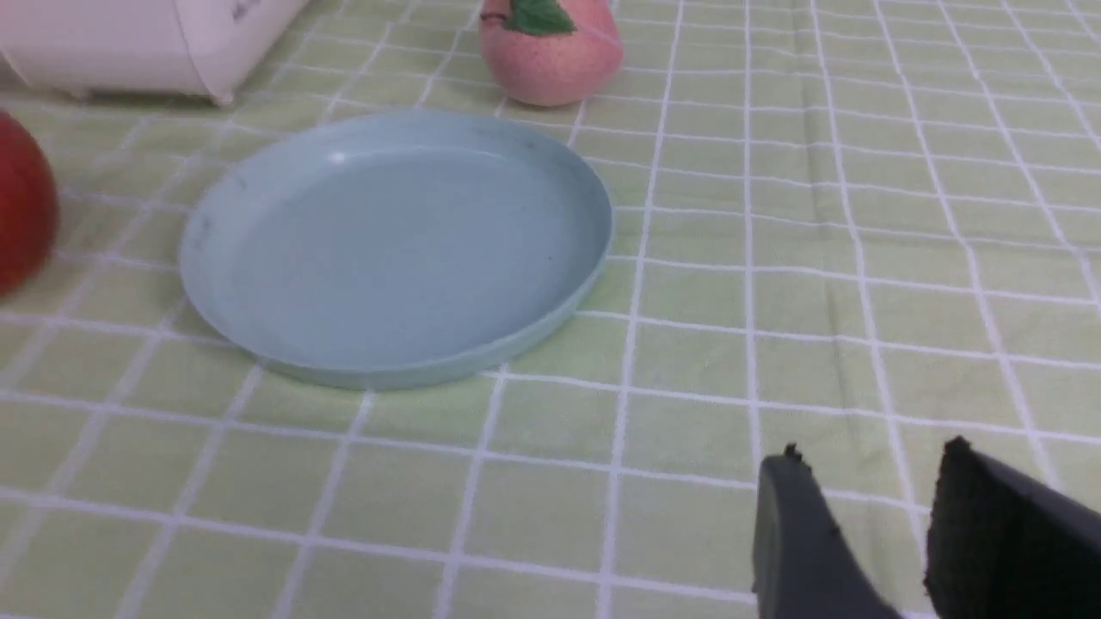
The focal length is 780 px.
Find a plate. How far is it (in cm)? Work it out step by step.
Position in the image: (396, 243)
Endpoints: (181, 274), (612, 226)
Size in the image = √((612 - 181)² + (274 - 226)²) = 434 px
Physical size ≈ 18.0 cm
Distance from the camera = focal length × physical size / size in the image = 780 × 18.0 / 434 = 32.4 cm
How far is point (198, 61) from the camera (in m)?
0.41
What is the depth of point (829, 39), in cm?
52.8
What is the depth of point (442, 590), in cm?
23.8
